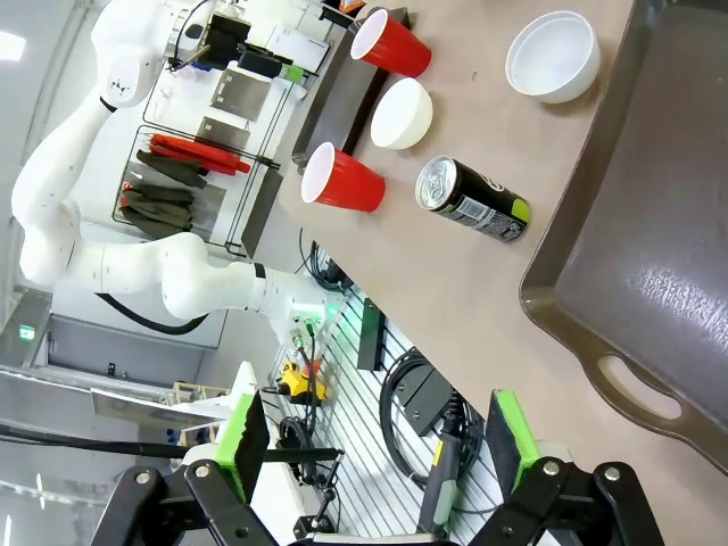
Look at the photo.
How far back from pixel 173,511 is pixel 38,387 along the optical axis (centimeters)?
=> 264.6 cm
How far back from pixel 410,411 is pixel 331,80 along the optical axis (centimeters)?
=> 18.8 cm
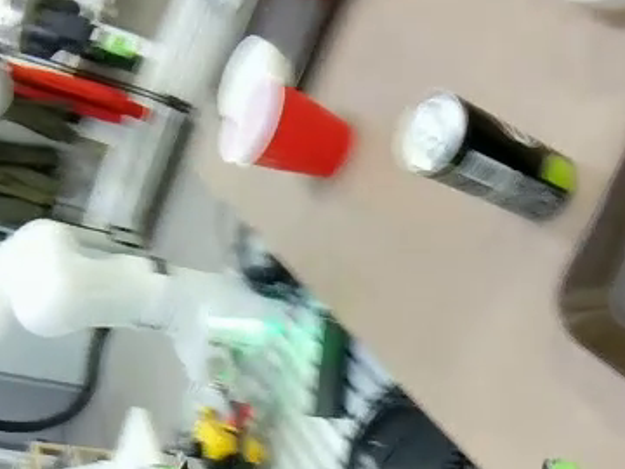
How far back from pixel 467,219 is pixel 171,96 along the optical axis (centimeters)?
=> 302.0 cm
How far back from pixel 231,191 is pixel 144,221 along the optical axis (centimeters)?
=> 285.6 cm
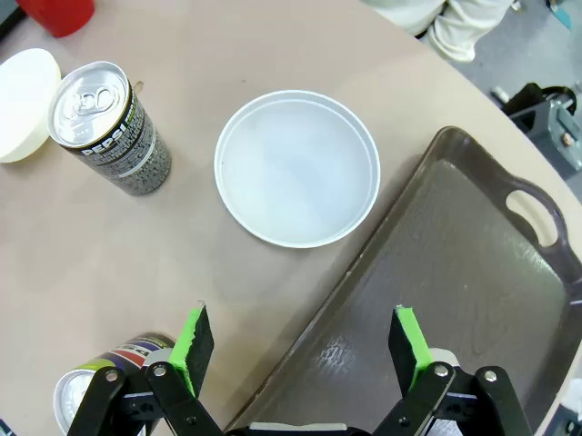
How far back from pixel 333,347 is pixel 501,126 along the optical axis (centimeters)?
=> 6.1 cm
